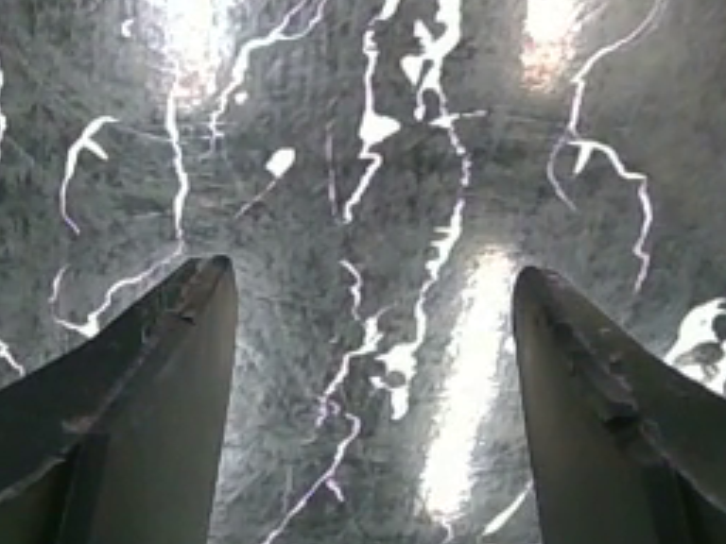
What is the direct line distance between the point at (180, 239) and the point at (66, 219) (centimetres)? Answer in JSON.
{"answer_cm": 2.4}
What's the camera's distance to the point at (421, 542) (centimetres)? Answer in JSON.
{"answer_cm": 33.2}
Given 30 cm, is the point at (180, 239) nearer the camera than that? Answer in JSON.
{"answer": true}
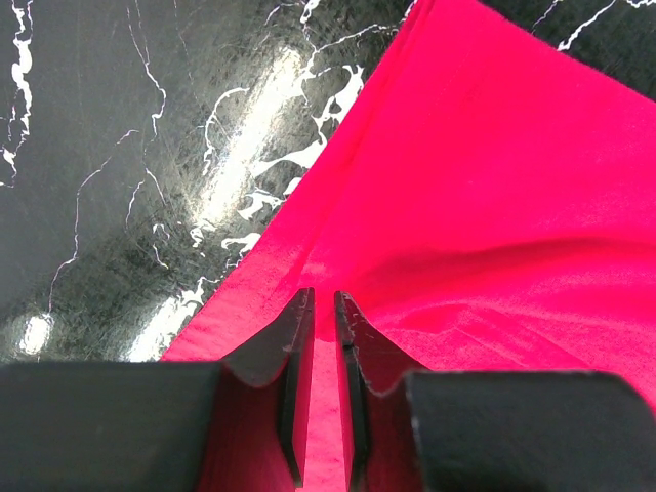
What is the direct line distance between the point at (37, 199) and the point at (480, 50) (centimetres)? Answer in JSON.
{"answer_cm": 19.6}
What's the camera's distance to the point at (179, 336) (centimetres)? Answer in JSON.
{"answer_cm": 20.6}
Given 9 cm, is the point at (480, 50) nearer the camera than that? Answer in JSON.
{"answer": false}
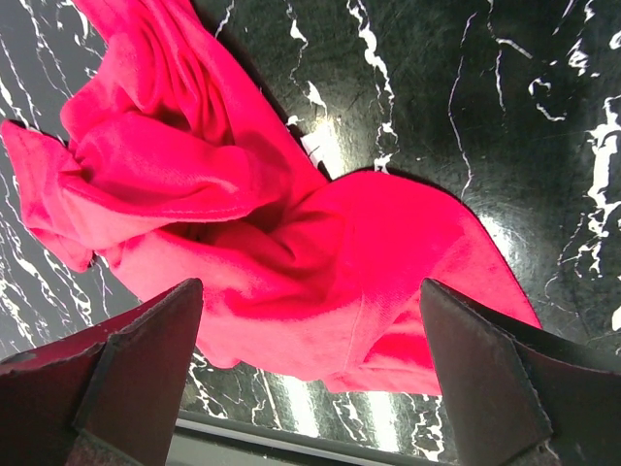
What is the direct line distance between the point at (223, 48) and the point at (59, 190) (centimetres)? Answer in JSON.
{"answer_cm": 13.0}
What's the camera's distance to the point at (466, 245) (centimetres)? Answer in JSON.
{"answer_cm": 20.8}
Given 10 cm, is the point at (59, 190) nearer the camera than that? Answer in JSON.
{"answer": false}
